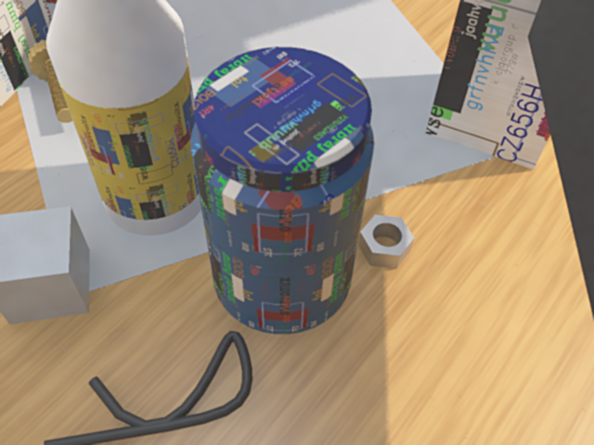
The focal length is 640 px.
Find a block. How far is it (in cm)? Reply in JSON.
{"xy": [43, 265], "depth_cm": 30.6}
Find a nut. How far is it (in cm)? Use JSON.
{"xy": [390, 231], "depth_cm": 36.4}
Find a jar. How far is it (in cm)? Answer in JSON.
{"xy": [282, 184], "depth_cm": 23.4}
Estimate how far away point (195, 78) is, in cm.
44.5
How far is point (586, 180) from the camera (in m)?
0.249
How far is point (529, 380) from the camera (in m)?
0.320
